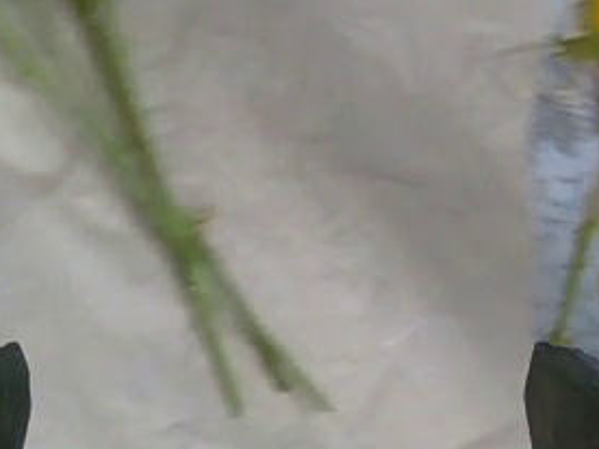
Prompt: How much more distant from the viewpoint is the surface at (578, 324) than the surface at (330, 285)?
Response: 12.5 cm.

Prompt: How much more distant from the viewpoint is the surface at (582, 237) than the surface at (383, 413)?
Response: 16.7 cm.

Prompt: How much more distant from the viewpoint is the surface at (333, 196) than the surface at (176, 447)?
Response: 11.0 cm.

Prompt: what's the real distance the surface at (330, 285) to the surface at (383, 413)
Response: 7.3 cm.

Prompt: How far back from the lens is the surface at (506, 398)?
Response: 55.0 cm.

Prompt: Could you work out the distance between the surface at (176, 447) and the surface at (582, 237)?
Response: 36.5 cm.

